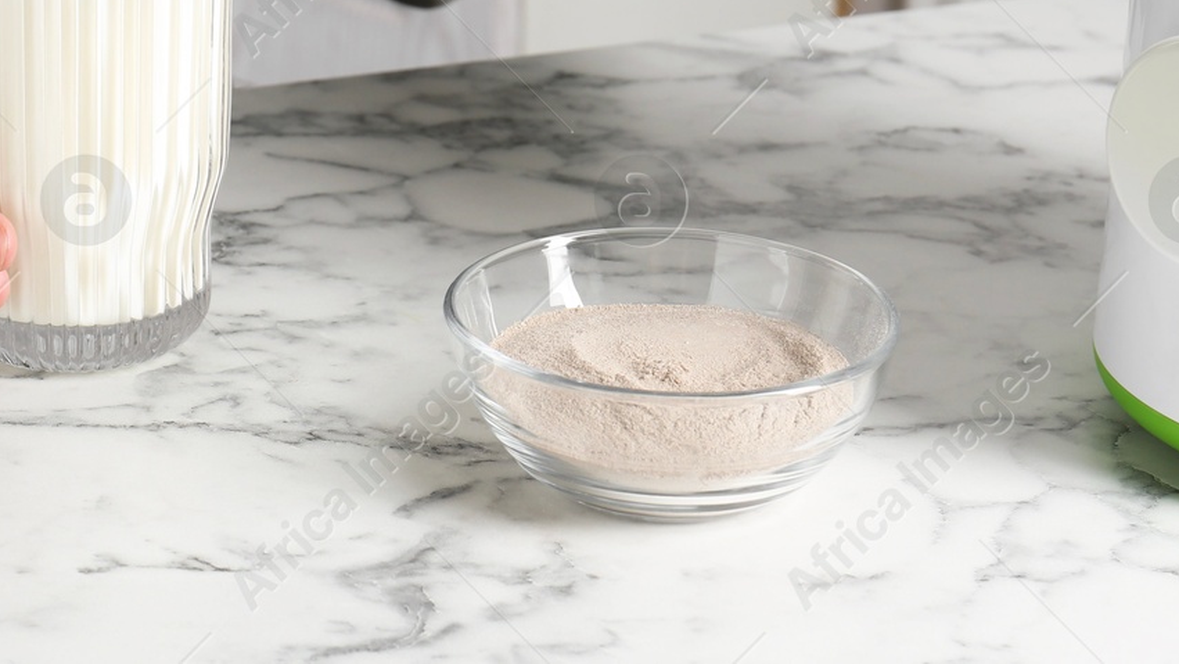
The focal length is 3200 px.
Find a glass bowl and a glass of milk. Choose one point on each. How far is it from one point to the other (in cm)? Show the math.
Glass bowl: pixel (669, 423), depth ≈ 70.6 cm
Glass of milk: pixel (83, 83), depth ≈ 75.1 cm
Difference in the image plane ≈ 15.2 cm
Depth difference = 75.1 - 70.6 = 4.5 cm
Straight-line distance = √(difference in the image plane² + depth difference²) = √(15.2² + 4.5²) = 15.9 cm
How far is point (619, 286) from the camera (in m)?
0.787
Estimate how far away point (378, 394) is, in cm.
77.1
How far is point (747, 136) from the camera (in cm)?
91.2
